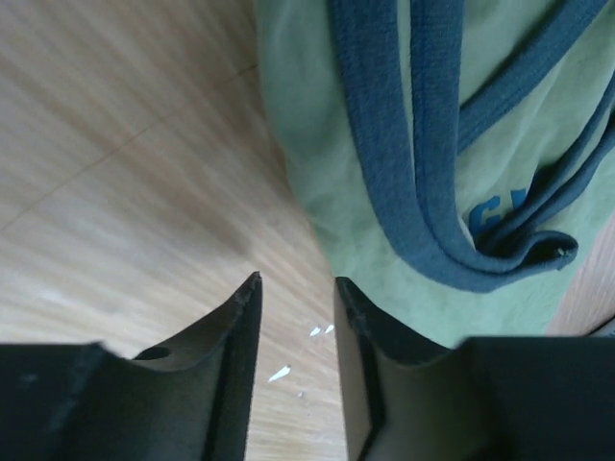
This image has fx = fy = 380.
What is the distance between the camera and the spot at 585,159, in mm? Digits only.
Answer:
207
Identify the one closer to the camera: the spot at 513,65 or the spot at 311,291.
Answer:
spot at 513,65
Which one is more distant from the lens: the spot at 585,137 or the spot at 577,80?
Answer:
spot at 585,137
